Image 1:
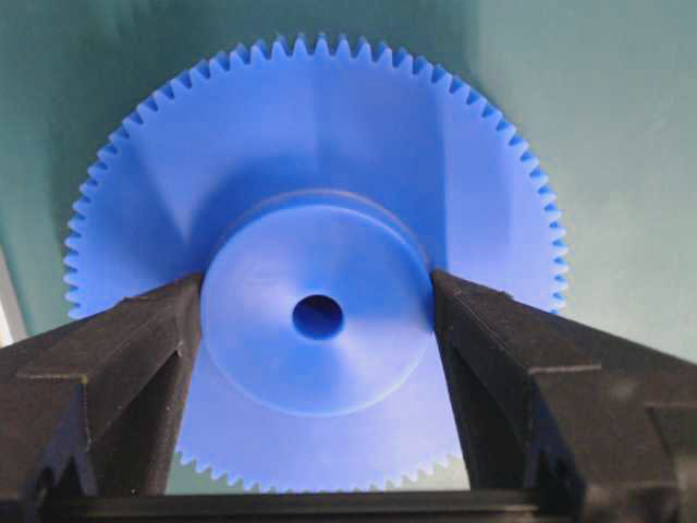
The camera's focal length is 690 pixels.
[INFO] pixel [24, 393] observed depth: 3.7 in.
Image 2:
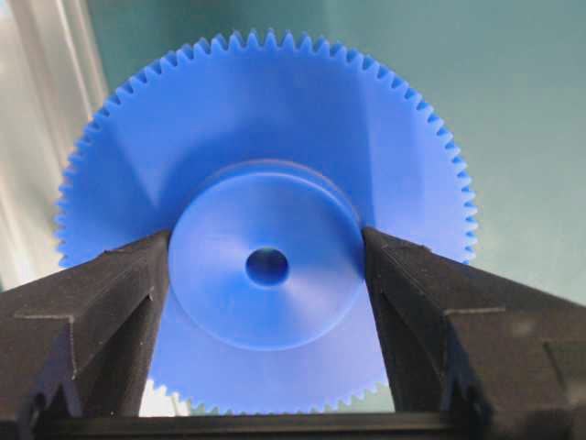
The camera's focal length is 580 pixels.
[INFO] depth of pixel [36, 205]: 9.8 in.
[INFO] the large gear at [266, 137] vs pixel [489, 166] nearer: The large gear at [266, 137].
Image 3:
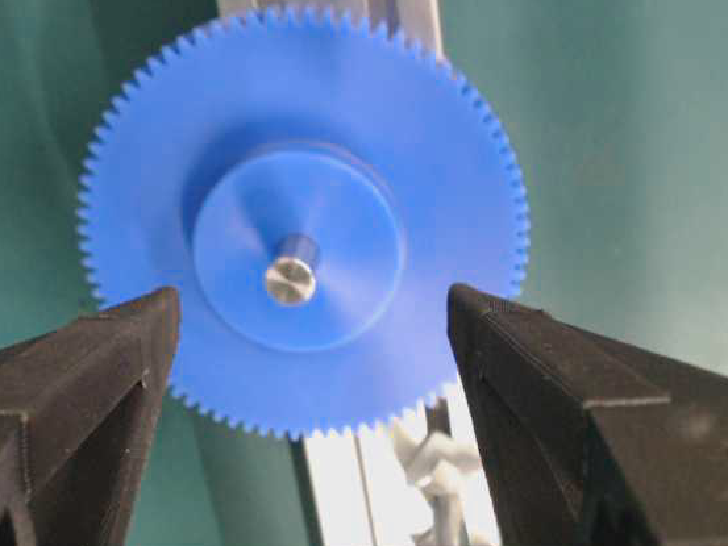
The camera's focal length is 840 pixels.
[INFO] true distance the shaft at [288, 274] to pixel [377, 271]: 0.9 in.
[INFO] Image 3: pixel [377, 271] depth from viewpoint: 7.9 in.
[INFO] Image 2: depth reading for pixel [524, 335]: 3.5 in.
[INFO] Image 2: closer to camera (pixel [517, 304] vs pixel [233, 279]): Pixel [517, 304].
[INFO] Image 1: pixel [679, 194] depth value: 7.1 in.
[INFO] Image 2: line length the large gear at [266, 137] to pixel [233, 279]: 1.6 in.
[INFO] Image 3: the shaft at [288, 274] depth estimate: 7.4 in.
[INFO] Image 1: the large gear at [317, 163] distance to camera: 6.1 in.
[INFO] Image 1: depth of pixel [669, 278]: 7.4 in.
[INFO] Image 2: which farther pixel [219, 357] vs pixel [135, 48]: Pixel [135, 48].
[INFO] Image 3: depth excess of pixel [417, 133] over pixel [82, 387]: 3.2 in.
